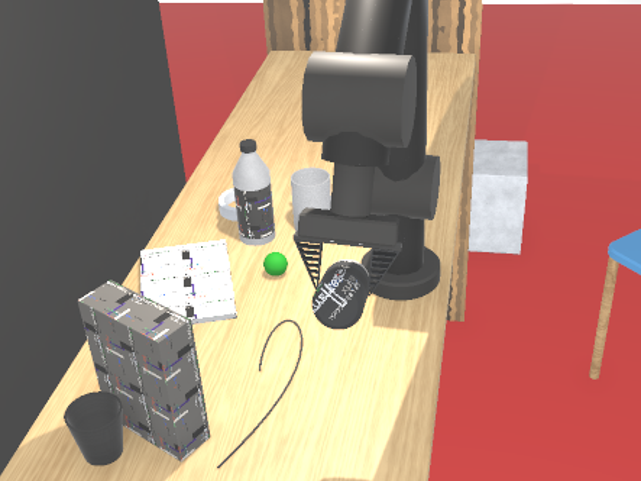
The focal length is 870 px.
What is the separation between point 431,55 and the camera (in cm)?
237.4

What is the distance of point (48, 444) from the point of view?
120.7cm

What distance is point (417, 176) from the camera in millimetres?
1351

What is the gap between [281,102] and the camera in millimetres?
2166

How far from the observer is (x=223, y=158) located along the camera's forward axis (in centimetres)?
192.3

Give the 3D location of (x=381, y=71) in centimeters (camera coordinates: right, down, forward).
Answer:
(6.5, -18.2, 94.9)

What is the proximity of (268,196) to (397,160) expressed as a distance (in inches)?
12.79

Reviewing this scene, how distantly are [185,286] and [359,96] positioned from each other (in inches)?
25.94

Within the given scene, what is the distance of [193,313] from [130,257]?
1001 millimetres

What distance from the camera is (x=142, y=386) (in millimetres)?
1133

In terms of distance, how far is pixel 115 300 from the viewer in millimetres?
1132

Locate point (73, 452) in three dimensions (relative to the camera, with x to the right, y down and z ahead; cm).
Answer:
(-34.4, 29.5, 119.0)

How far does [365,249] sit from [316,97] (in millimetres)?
657

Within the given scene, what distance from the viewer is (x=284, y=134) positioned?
2012 mm

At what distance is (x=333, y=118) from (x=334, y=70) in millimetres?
52

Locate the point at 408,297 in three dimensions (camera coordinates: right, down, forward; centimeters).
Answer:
(14.6, 9.5, 144.5)

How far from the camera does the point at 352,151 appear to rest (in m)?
0.97
